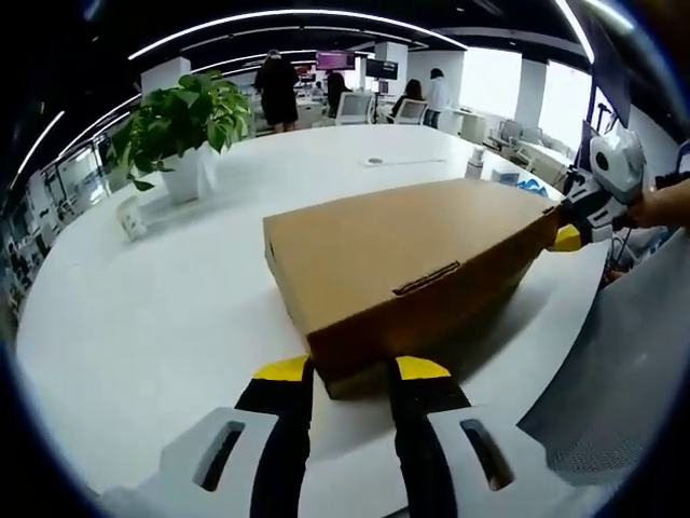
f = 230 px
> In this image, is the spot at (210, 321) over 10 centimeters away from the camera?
Yep.
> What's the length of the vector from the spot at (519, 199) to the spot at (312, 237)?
Roughly 22.6 centimeters.
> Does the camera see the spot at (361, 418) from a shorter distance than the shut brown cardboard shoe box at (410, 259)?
Nope.
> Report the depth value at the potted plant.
Roughly 29.3 centimeters.
